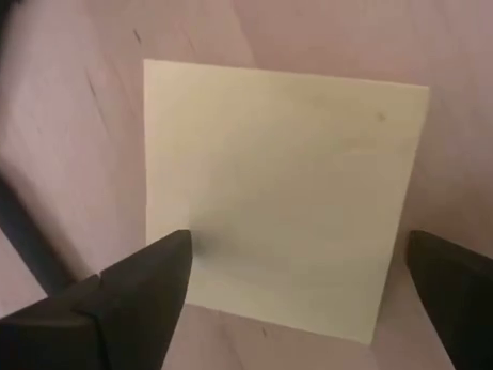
How far is the black pen seen at 0,201 displaced sideways from the gripper fingers?
1) left 11.1 centimetres
2) right 11.1 centimetres
1
How much more must the gripper move forward for its fingers to be level with the black pen seen at 0,201?
2.1 centimetres
